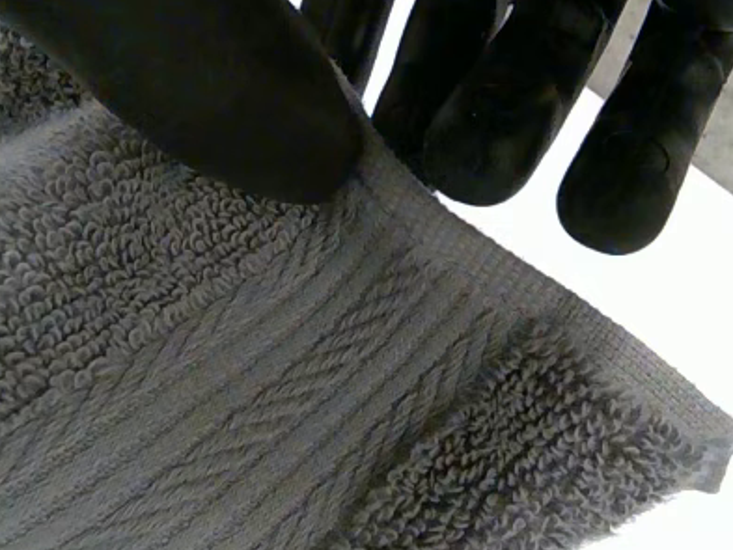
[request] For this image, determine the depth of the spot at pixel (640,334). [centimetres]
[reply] about 43.6 centimetres
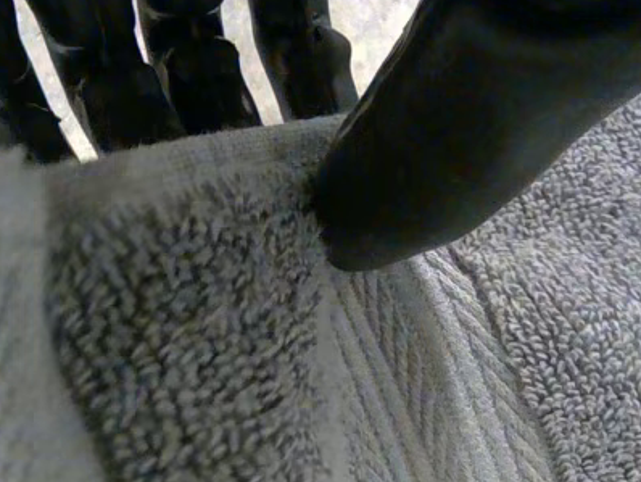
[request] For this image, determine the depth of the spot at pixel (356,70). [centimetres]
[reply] about 78.5 centimetres
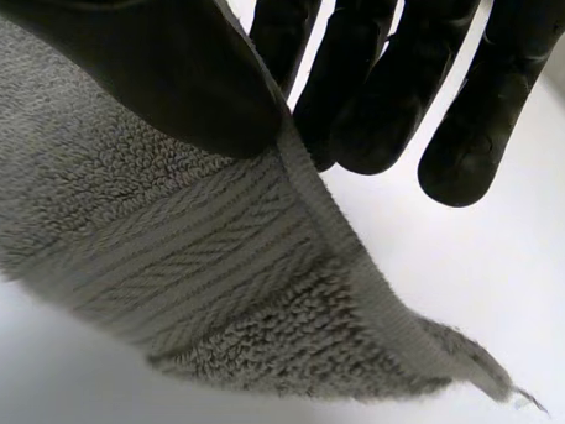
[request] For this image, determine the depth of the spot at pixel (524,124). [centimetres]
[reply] about 53.2 centimetres
